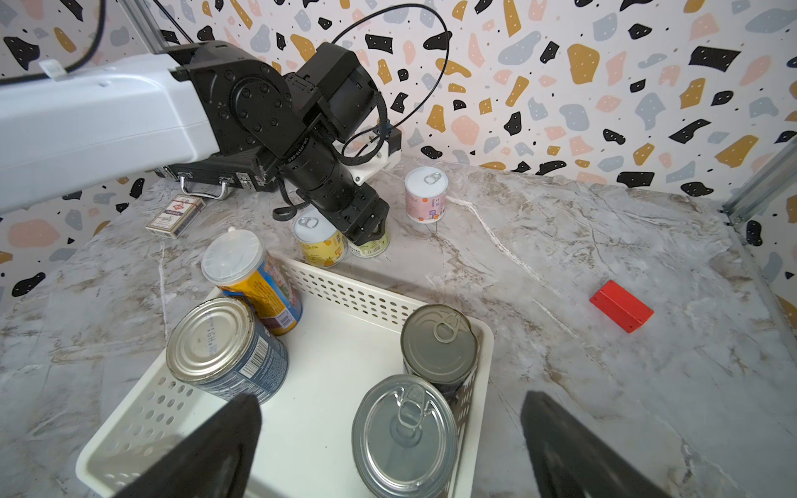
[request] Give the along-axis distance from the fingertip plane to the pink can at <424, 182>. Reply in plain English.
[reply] Counting only the direction the gripper points, the pink can at <424, 182> is ahead of the jaw tips by 0.42m.
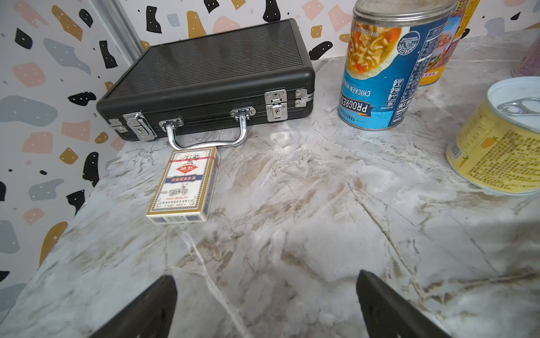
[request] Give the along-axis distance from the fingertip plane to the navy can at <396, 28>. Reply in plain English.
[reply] Counting only the direction the gripper points, the navy can at <396, 28> is ahead of the jaw tips by 0.14m.
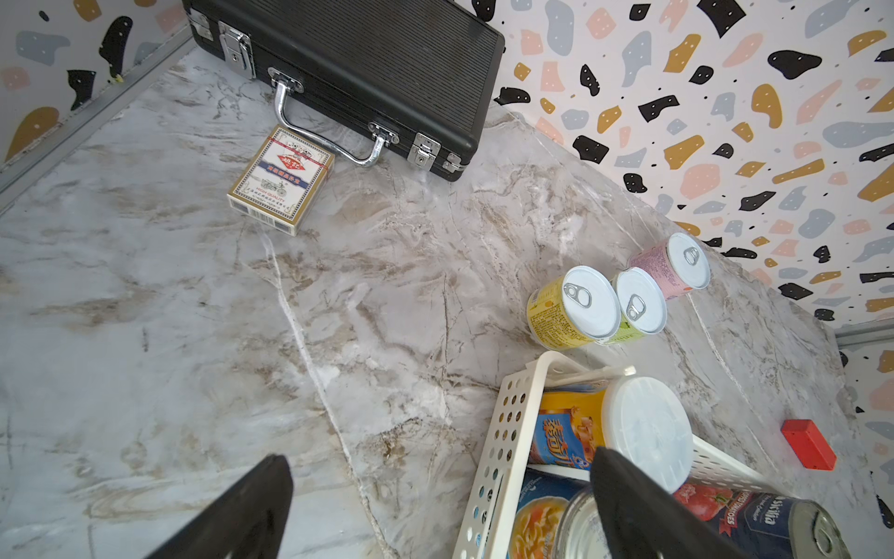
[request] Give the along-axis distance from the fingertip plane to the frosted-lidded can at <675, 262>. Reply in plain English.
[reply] Counting only the direction the gripper points, the frosted-lidded can at <675, 262> is ahead of the jaw tips by 0.31m.
